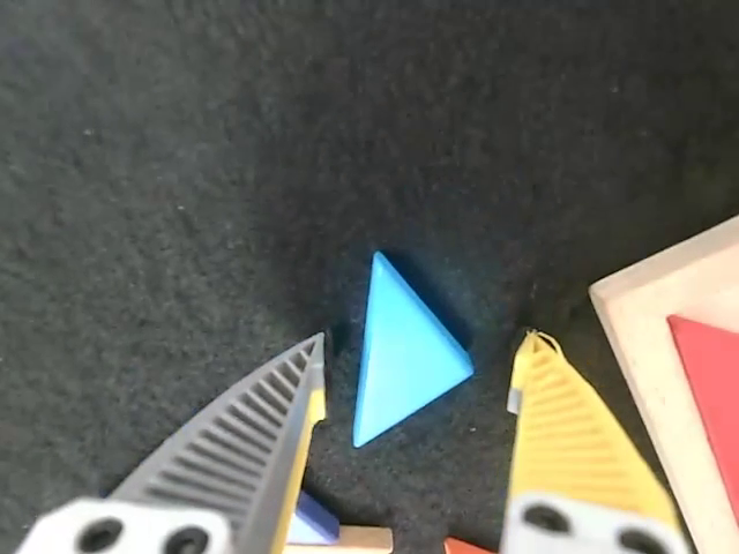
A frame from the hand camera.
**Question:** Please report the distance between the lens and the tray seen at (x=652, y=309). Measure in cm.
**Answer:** ~10.8 cm

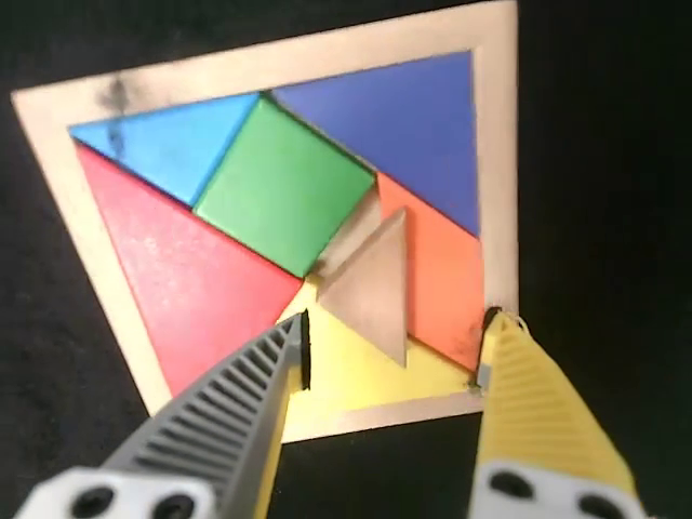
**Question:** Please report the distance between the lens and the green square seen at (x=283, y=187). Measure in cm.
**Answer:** ~13.3 cm

